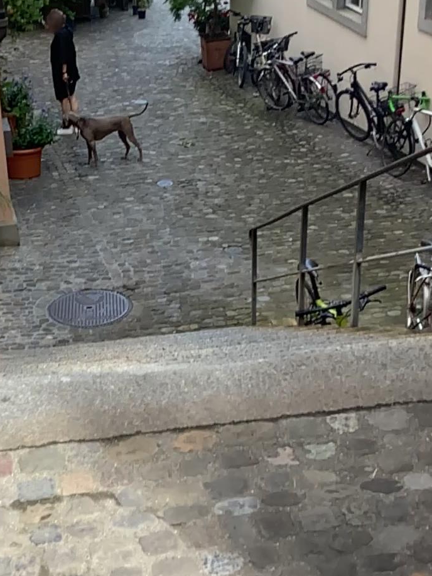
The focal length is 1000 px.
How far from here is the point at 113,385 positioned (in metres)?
3.16

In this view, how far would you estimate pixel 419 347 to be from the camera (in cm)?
330

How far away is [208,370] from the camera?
323 cm

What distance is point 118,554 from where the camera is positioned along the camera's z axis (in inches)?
97.0

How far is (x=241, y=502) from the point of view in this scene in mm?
2638

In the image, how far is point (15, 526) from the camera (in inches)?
100

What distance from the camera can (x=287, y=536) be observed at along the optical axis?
2.53 m

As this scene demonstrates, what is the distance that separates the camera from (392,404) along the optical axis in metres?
3.06
